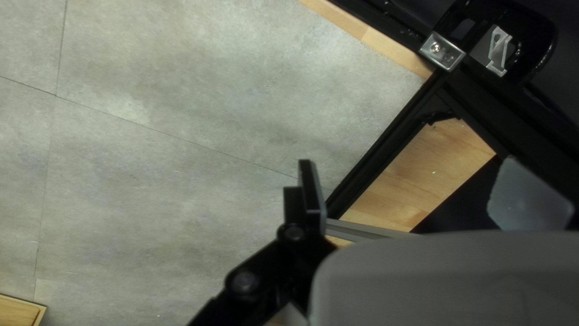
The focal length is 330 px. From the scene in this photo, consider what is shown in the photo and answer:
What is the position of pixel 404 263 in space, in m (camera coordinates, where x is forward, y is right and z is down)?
(0.076, 0.027, 0.023)

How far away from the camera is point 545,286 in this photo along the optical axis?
6.9 centimetres

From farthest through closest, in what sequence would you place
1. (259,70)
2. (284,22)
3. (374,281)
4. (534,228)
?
(259,70)
(284,22)
(534,228)
(374,281)

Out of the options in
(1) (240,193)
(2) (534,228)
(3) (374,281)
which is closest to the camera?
(3) (374,281)

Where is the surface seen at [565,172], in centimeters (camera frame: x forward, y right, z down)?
(19.7, 16.9, 0.4)

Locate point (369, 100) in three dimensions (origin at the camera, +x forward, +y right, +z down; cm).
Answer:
(32.6, 8.2, -6.5)

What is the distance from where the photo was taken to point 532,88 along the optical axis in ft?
1.01

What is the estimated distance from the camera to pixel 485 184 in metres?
0.42

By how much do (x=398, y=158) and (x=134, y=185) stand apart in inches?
12.05

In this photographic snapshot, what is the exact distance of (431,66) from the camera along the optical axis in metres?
0.31

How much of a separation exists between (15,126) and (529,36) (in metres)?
0.48

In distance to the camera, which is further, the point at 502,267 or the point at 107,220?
the point at 107,220

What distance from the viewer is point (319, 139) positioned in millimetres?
352

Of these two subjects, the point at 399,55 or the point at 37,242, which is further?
the point at 37,242

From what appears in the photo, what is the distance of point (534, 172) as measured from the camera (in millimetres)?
128

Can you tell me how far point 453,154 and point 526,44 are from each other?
0.14 meters

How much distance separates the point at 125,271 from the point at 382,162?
15.32 inches

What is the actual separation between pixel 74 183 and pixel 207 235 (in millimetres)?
167

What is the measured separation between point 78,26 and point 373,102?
267mm

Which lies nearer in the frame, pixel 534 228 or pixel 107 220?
pixel 534 228

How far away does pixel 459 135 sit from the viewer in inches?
14.50

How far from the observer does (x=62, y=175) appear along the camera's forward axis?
0.35m

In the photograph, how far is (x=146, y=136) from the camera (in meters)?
0.33
